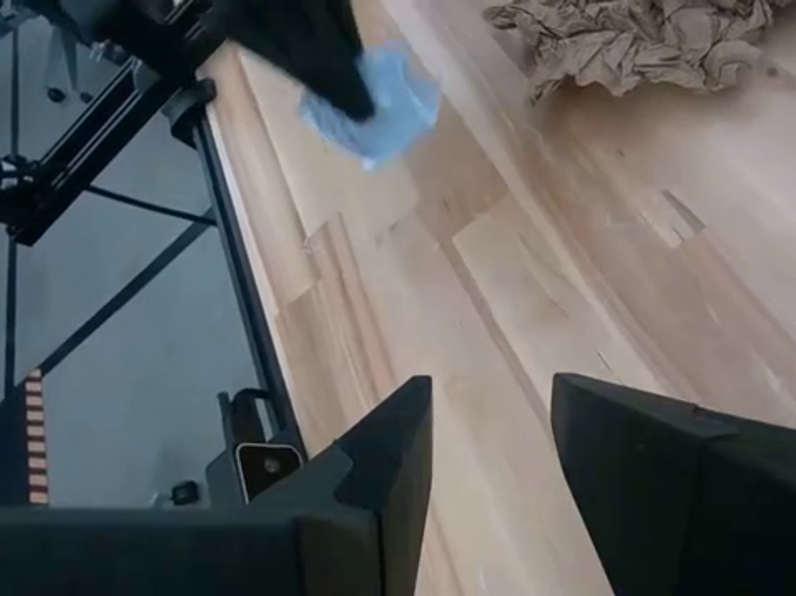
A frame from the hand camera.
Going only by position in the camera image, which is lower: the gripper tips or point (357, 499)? point (357, 499)
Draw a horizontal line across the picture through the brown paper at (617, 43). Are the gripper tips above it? no
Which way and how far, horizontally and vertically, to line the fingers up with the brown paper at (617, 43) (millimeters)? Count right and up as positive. (76, 83)
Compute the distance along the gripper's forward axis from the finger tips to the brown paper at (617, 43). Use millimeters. 197
